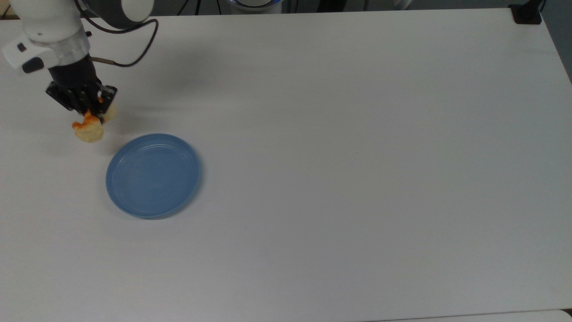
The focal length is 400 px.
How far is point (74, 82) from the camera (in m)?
0.702
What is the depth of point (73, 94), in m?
0.751
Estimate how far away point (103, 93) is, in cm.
75.7
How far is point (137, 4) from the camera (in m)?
0.607
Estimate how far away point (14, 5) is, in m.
0.579
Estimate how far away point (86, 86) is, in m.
0.738
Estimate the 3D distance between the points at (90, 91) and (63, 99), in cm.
7.1
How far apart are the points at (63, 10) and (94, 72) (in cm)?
14.1
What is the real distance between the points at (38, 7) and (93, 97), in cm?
20.7
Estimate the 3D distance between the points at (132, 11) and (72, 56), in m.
0.141
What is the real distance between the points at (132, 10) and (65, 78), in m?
0.192
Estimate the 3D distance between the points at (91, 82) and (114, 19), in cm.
16.5
